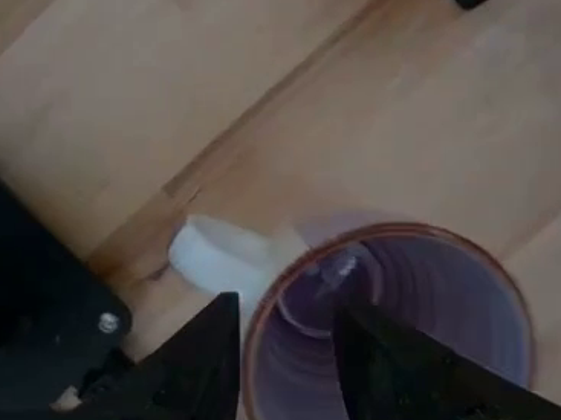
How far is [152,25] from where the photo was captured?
0.730ft

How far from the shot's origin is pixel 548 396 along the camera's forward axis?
0.905ft

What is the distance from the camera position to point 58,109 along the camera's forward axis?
0.734 ft

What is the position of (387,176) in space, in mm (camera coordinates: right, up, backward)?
(52, 16, -246)

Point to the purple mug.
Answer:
[462, 318]

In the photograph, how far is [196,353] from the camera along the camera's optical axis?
73 millimetres

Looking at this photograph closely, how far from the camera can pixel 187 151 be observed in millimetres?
233

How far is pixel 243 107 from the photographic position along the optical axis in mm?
232

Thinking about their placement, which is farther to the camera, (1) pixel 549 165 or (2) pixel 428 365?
(1) pixel 549 165

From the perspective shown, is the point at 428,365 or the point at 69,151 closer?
the point at 428,365

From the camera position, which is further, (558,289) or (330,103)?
(558,289)

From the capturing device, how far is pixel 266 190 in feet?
0.788

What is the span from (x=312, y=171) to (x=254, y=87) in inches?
1.89

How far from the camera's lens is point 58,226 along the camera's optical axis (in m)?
0.232

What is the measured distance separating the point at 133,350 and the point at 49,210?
0.268ft

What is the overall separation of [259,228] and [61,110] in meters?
0.107

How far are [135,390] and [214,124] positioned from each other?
0.183 m

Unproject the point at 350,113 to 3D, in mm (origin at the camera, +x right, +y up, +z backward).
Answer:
(33, 45, -239)
